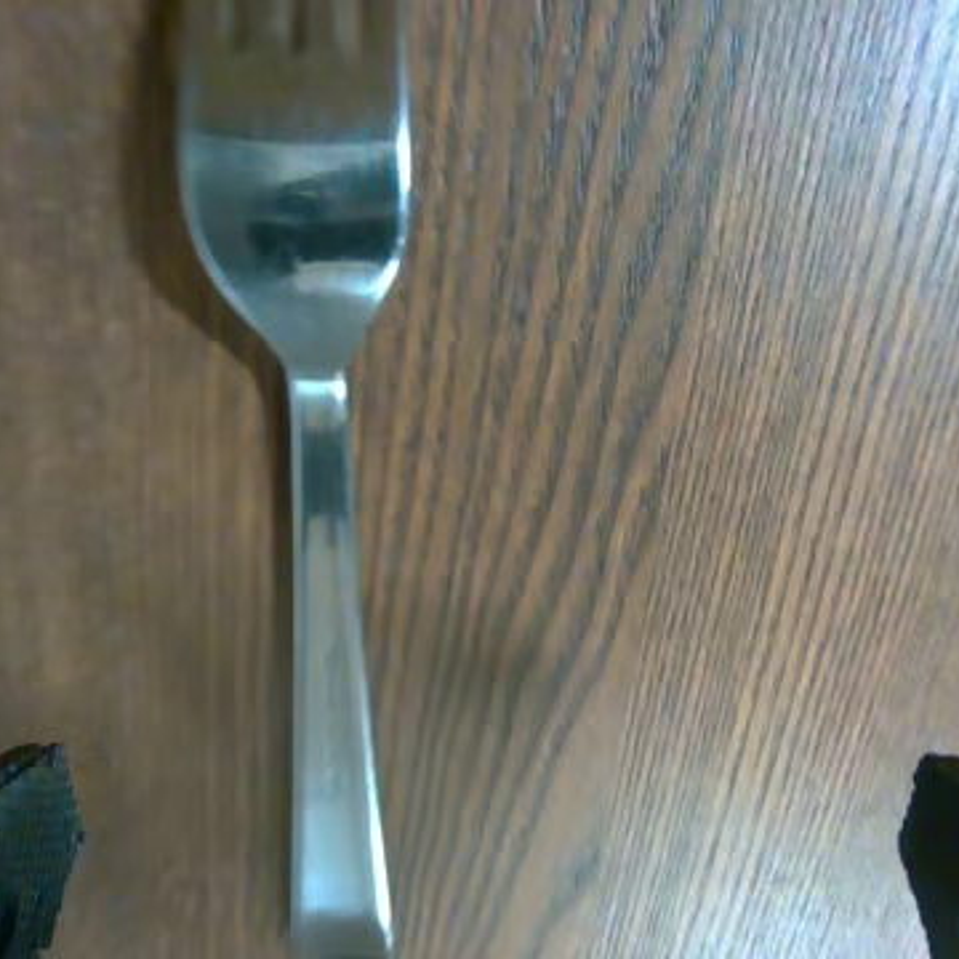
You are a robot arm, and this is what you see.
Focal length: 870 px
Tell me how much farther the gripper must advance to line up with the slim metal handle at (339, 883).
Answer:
4.2cm
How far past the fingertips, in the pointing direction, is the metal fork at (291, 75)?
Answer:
4.0cm
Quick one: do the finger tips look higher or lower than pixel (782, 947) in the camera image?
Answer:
higher
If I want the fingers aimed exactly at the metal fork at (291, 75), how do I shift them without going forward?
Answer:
2.3cm left, then 7.2cm up
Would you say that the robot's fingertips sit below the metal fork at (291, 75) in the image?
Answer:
yes
